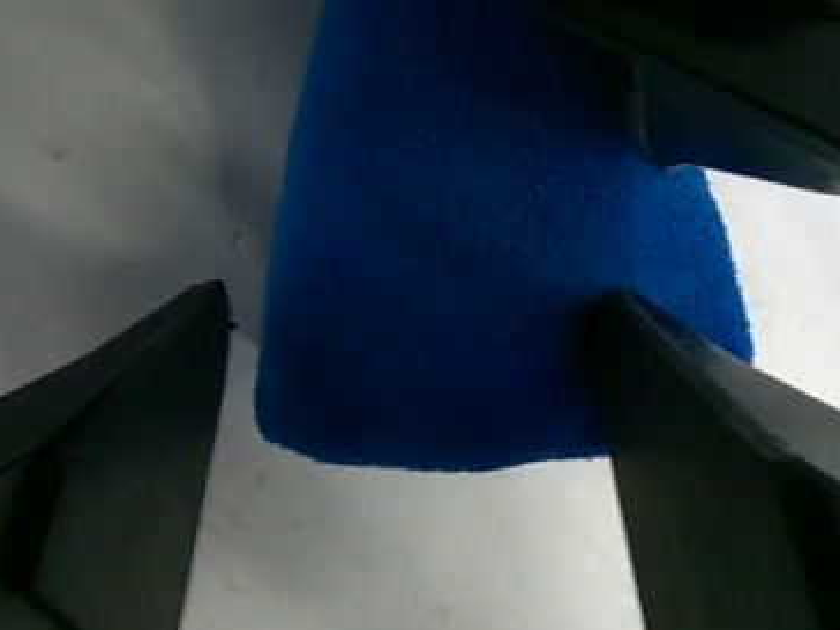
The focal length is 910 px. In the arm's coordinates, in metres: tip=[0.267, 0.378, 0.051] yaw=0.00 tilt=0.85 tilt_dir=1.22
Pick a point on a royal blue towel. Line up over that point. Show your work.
Royal blue towel: at (469, 195)
Where the gripper would land: (409, 308)
Error right in the picture ≈ 0.002 m
Error up in the picture ≈ 0.020 m
Picture right, in the arm's axes = (cos(yaw), sin(yaw)) = (cos(0.00), sin(0.00)) = (1.000, 0.000)
Picture up, in the arm's axes = (-sin(yaw), cos(yaw)) = (0.000, 1.000)
Move = error right · picture right + error up · picture up = 0.002 · (1.000, 0.000) + 0.020 · (0.000, 1.000) = (0.002, 0.020) m
Target = tip + move = (0.267, 0.378) + (0.002, 0.020) = (0.269, 0.398) m
Distance to move = √(0.002² + 0.020²) = 0.02010 m
Lined up already (within 0.02 m)? 0.02010 ≥ 0.02, so no
